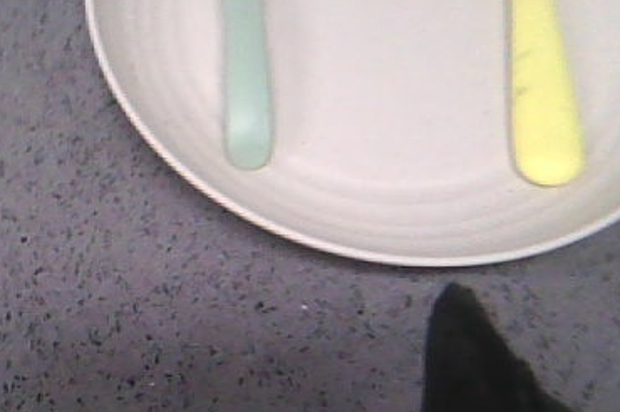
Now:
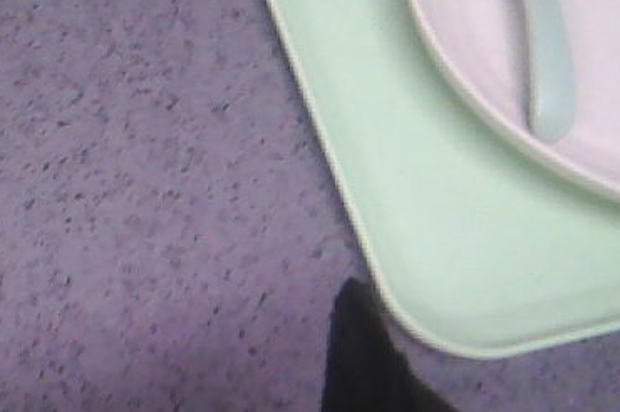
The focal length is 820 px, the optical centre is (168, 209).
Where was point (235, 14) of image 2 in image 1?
out of view
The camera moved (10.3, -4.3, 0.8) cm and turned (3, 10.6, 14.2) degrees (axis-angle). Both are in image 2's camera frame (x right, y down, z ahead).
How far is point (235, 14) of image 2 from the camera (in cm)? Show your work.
Match in image 1: out of view, so can't triangulate
Estimated depth ≈ 35.6 cm
